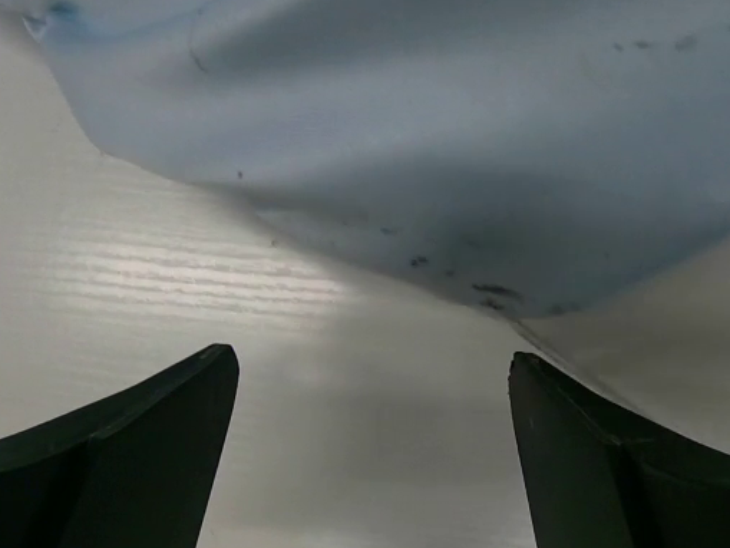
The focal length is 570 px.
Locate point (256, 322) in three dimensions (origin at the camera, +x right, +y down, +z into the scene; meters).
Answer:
(-0.042, 0.019, 0.223)

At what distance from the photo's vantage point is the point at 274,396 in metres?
0.22

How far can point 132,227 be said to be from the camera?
22.7 centimetres

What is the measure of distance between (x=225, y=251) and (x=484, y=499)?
0.14m

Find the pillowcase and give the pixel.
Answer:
(478, 122)

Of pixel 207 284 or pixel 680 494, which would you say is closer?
pixel 680 494

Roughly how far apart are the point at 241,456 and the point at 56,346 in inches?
3.29

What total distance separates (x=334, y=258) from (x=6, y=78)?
0.15 meters

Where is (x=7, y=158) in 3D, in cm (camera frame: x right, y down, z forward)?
(-14.0, -4.5, 22.9)

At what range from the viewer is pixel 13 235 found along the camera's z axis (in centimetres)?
22.6

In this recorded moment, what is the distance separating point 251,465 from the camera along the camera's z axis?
21.7cm

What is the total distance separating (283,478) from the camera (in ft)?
0.71

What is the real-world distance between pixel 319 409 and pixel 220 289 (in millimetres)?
61

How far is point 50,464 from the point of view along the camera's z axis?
0.07 meters

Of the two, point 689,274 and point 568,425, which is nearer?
point 568,425

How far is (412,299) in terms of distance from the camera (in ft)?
0.73

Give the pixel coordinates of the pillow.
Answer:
[621,165]

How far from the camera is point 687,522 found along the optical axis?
2.26 inches
